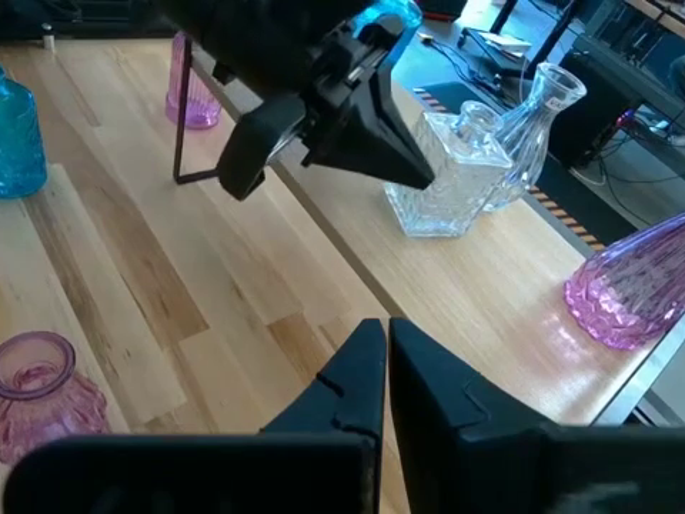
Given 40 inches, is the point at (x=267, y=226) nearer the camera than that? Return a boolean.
True
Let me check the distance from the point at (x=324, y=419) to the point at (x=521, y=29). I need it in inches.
167.5 inches.
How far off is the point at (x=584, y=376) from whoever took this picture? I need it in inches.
11.8 inches.
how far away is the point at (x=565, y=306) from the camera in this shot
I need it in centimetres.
33.8 centimetres.
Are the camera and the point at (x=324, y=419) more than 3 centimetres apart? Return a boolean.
True
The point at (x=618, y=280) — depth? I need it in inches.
12.4 inches.
